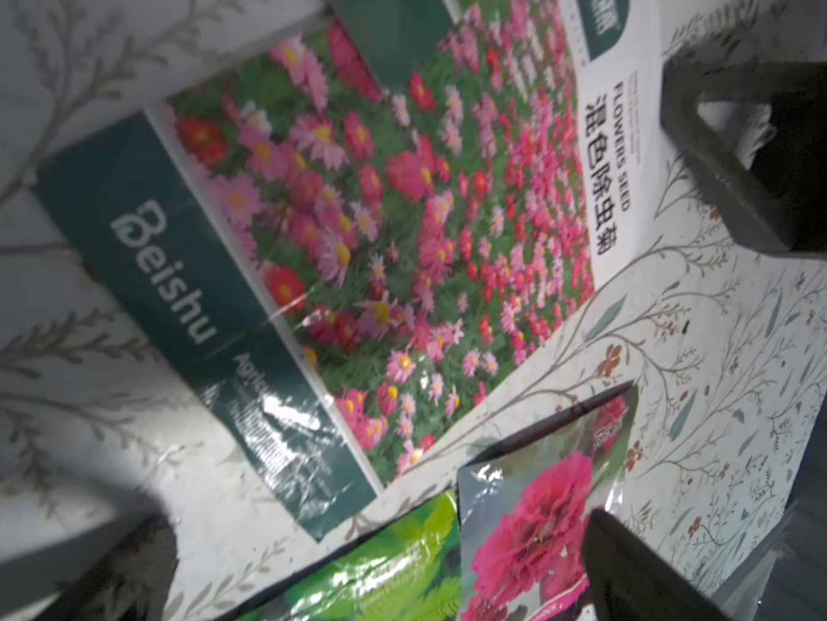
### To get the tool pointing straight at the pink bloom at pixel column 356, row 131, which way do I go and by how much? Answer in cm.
0.3 to the left / 7.8 up

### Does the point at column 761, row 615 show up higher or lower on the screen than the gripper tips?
lower

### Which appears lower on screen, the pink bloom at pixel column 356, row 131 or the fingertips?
the fingertips

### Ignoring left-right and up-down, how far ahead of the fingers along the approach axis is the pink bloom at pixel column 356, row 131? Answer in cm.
3.8

